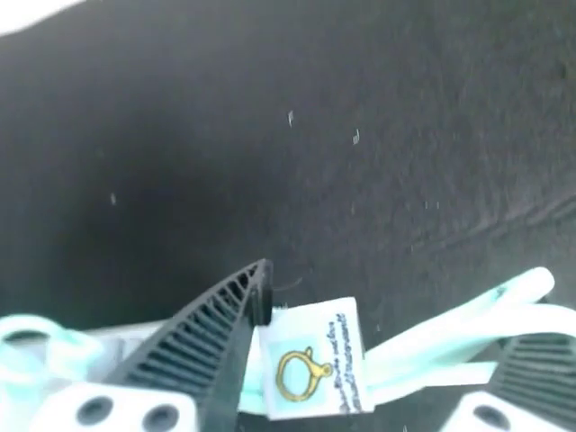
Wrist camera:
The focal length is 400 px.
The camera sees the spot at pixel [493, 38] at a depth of 13 inches.
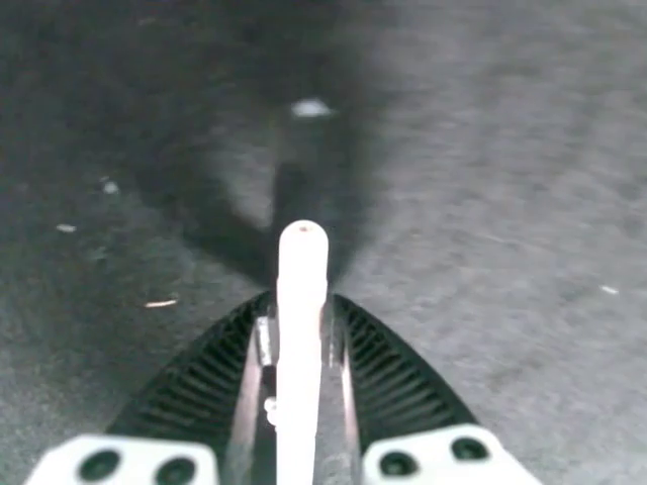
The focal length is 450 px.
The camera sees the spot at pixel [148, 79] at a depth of 4 inches.
